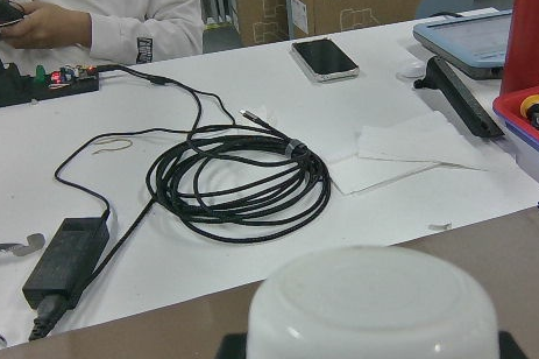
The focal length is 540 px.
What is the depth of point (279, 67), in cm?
97.3
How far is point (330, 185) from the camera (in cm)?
66.9
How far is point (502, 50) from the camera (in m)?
0.91
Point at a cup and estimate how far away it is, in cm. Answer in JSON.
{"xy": [373, 340], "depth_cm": 10.6}
